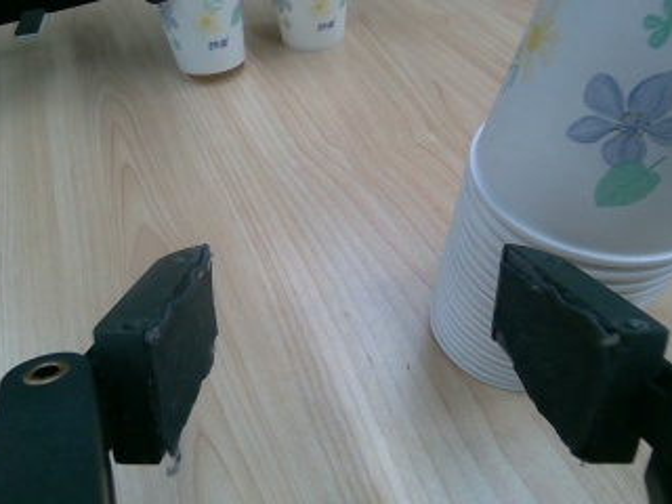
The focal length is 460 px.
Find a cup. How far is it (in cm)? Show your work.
Position in the image: (202, 24)
Edges: (169, 37), (242, 37)
Span in pixels = 242 - 169 = 73 px
True span ≈ 5.2 cm
Depth = focal length * true span / span in pixels = 460 * 5.2 / 73 = 32.8 cm
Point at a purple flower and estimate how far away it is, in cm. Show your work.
Position in the image: (633, 120)
Edges: (642, 83), (644, 157)
Span in pixels = sqrt((644 - 642)^2 + (157 - 83)^2) = 74 px
True span ≈ 1.6 cm
Depth = focal length * true span / span in pixels = 460 * 1.6 / 74 = 9.9 cm
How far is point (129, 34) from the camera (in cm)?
40.3
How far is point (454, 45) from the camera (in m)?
0.362
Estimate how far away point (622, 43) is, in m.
0.090
